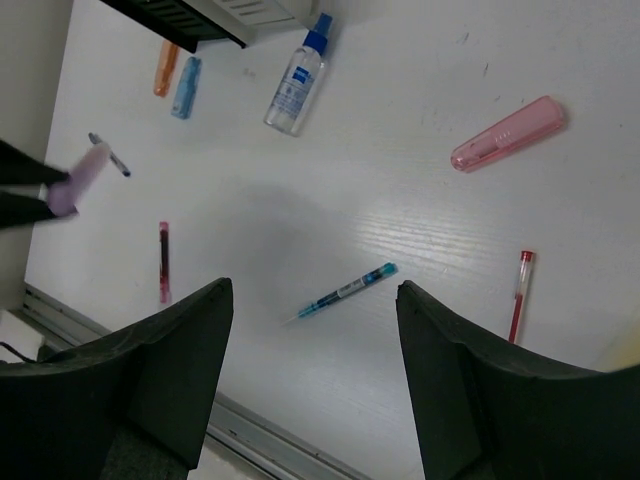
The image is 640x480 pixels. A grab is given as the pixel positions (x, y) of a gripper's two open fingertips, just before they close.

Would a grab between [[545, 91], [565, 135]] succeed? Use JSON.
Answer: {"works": true}

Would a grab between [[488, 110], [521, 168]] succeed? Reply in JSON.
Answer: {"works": true}

